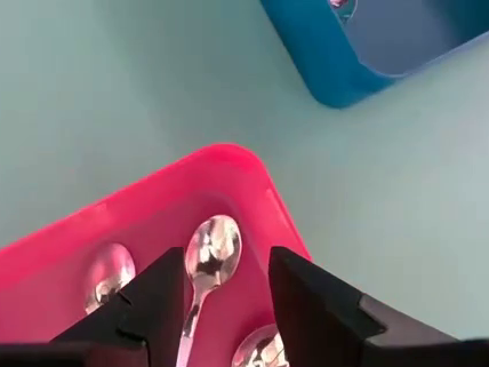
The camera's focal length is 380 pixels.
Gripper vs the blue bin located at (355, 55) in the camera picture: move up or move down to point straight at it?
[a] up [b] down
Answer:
[a]
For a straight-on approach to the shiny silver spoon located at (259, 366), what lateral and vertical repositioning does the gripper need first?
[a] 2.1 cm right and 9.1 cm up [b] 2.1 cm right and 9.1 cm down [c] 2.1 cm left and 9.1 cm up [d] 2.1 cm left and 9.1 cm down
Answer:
[b]
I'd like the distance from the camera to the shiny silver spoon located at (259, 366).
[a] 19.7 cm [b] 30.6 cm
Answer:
[a]
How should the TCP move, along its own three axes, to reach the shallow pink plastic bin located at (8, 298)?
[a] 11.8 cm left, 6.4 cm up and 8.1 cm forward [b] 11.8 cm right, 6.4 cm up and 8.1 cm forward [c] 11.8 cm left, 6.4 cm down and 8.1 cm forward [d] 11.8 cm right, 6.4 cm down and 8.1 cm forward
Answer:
[c]
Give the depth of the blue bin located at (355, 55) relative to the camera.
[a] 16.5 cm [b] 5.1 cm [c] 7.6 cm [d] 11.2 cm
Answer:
[a]
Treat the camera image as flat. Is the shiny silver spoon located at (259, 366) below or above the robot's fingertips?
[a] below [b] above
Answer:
[a]
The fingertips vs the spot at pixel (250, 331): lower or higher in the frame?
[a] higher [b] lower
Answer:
[a]
